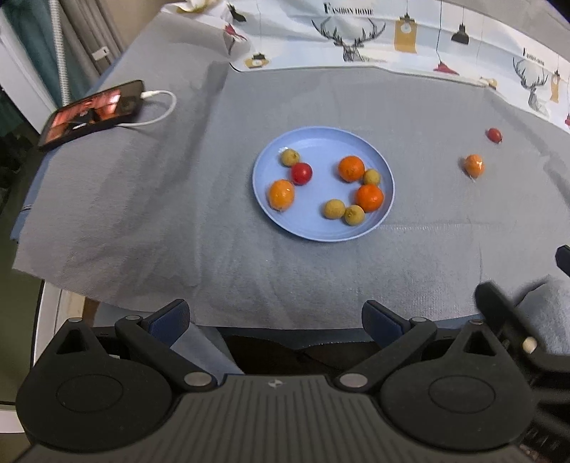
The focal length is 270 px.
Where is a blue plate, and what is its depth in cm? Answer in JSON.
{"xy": [321, 147], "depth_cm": 39.2}
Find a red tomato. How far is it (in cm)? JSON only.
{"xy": [301, 172], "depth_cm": 35.5}
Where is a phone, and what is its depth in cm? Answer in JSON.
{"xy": [107, 108], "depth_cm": 24.4}
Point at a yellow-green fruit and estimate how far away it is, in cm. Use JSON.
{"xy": [335, 208], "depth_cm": 33.1}
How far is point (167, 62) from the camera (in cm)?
31.9
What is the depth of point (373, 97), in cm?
45.1
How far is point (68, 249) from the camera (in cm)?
19.3
